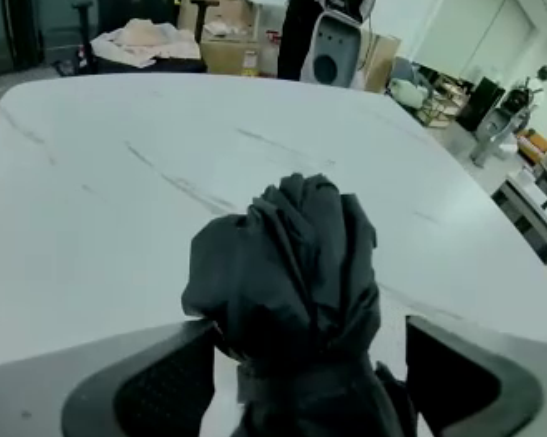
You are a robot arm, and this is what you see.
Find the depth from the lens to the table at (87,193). 196 mm from the camera.
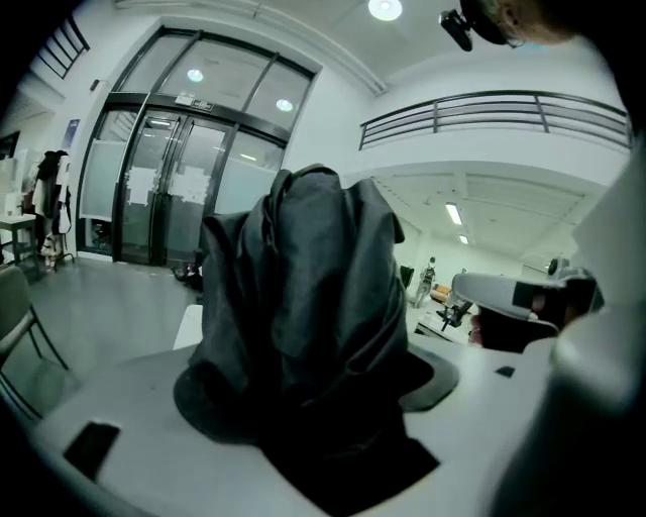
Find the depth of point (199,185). 1816 mm from the camera.
